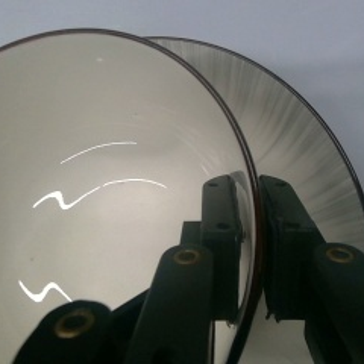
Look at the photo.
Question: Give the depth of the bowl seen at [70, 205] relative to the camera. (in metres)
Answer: 0.184 metres

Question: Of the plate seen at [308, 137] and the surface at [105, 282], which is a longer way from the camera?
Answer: the surface at [105, 282]

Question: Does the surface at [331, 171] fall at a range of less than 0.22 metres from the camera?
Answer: yes

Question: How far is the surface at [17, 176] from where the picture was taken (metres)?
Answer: 0.176 metres

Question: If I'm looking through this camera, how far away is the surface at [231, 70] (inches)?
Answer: 5.0 inches

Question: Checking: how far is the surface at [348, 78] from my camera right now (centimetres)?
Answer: 13.7 centimetres

